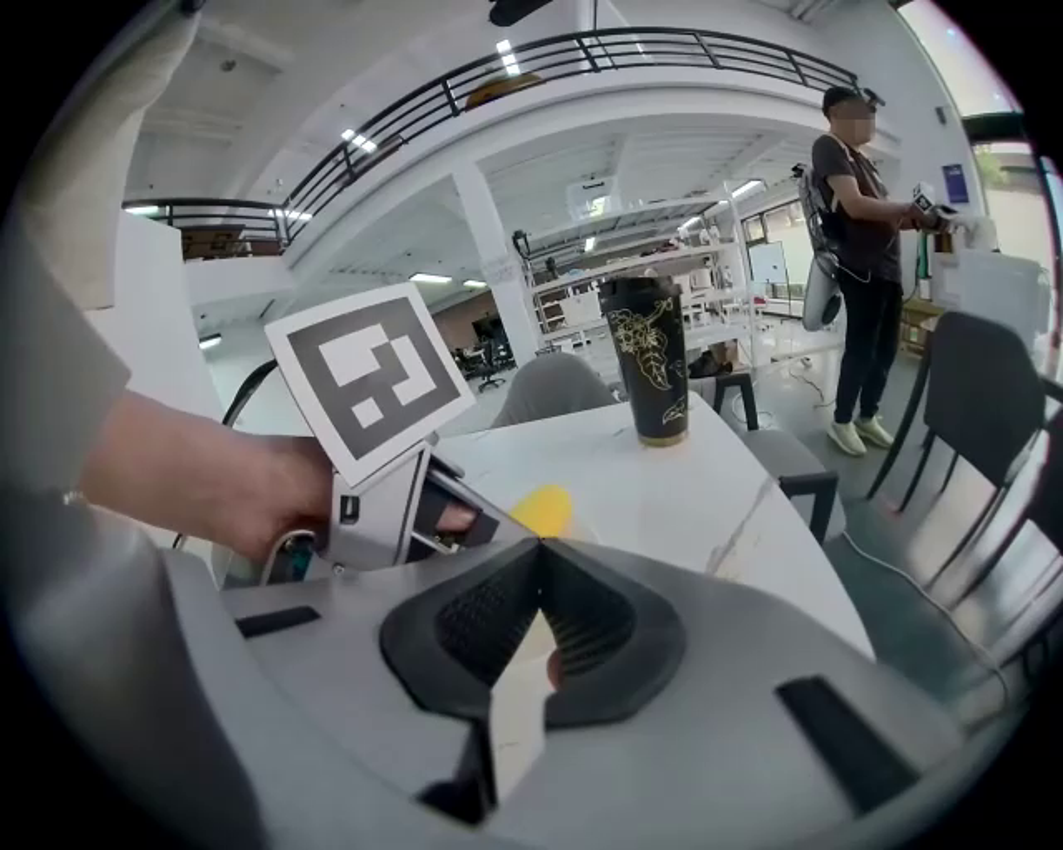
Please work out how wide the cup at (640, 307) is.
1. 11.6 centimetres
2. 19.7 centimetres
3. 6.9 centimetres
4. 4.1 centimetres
3
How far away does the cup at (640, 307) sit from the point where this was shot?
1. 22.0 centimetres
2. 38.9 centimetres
1
